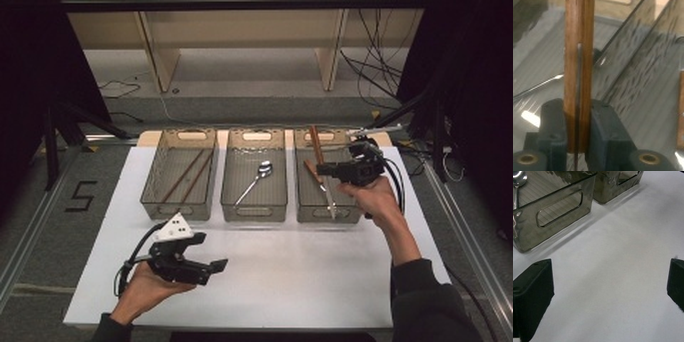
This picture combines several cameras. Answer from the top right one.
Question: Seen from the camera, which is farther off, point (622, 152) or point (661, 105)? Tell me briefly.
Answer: Point (661, 105).

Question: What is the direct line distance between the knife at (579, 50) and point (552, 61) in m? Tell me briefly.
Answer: Roughly 0.279 m.

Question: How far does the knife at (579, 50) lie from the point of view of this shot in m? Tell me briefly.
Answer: It's roughly 0.084 m from the lens.

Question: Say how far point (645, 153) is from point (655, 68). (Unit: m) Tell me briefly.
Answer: They're about 0.243 m apart.

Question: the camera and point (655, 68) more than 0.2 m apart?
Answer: yes

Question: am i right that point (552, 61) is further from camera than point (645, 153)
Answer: yes

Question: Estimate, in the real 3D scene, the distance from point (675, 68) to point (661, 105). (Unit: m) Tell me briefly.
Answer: Best guess: 0.054 m.

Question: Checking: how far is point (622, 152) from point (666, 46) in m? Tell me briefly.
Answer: roughly 0.256 m

